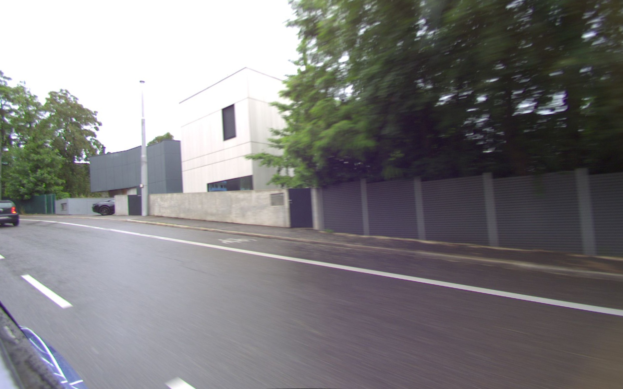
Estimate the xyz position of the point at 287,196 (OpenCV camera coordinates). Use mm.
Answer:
(-719, 102, 12491)

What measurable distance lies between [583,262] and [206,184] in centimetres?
1735

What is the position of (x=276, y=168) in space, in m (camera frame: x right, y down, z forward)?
(-1.67, -1.31, 17.75)

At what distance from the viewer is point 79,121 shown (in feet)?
133

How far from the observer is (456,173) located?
9084 mm

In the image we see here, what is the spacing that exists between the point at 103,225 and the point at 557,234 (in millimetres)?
19612

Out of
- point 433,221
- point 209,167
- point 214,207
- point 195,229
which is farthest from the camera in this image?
point 209,167

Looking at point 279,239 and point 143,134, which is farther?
point 143,134

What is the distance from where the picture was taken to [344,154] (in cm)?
1122

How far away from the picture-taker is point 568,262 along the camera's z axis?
6.09 m

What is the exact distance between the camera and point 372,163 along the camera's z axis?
38.9 feet

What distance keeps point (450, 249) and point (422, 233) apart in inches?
63.8

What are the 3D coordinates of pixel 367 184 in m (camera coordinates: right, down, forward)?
(1.95, -0.27, 10.40)

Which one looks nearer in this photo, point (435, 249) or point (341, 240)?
point (435, 249)

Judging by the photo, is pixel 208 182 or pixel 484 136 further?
pixel 208 182

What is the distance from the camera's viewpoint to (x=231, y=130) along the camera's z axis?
58.4 ft

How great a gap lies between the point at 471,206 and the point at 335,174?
14.0 ft

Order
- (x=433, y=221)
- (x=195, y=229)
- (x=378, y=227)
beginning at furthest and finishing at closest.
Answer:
(x=195, y=229) → (x=378, y=227) → (x=433, y=221)

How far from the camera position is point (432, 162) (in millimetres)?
8778

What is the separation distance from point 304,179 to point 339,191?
373cm

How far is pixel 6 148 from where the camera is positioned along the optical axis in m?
35.4

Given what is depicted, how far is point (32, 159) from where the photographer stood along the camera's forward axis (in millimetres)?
31732

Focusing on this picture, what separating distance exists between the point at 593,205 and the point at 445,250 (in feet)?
10.1
